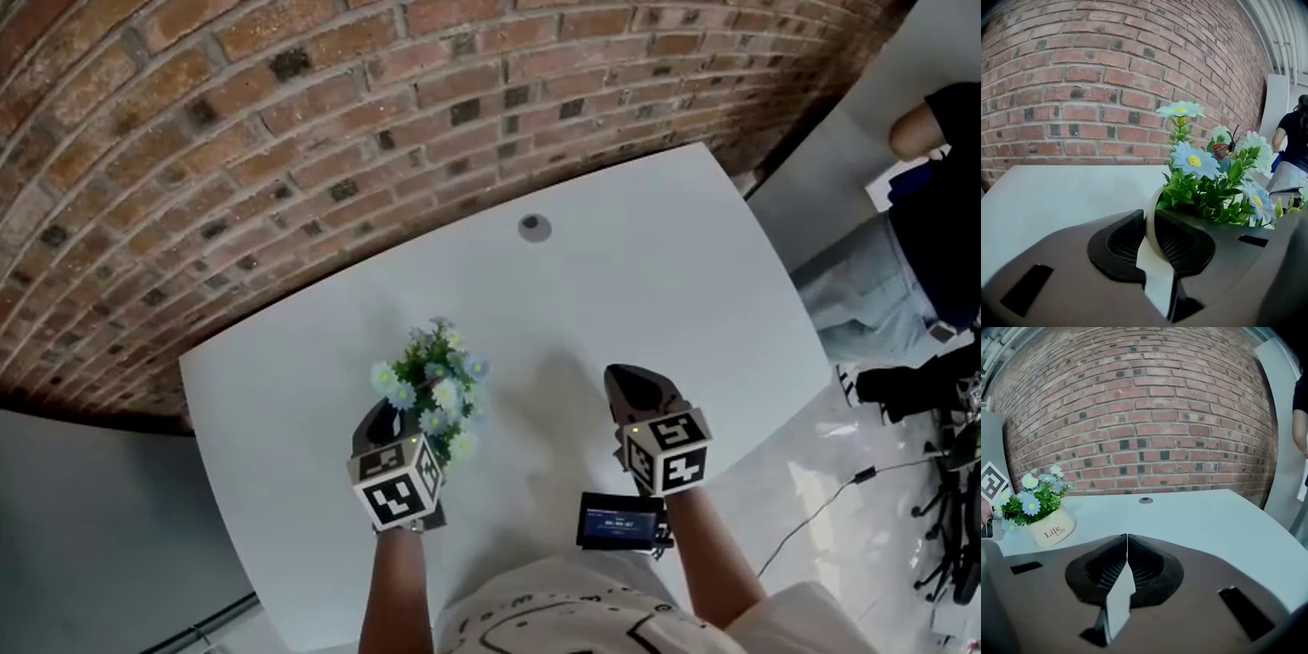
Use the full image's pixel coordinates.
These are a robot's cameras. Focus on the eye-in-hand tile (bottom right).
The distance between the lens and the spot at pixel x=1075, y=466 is 16 in.
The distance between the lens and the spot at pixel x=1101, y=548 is 3 in.
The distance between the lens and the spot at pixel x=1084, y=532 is 9 in.
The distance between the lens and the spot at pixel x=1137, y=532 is 10 in.
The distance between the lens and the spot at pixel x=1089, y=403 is 12 in.
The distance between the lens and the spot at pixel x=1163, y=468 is 18 in.
